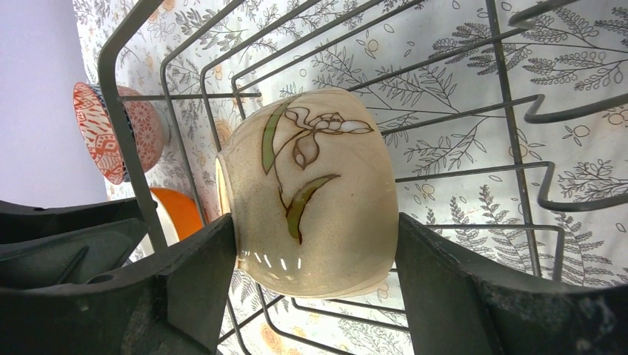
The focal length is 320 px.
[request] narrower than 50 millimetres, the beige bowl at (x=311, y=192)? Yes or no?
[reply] No
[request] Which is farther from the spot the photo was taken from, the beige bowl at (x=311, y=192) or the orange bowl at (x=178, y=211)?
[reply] The orange bowl
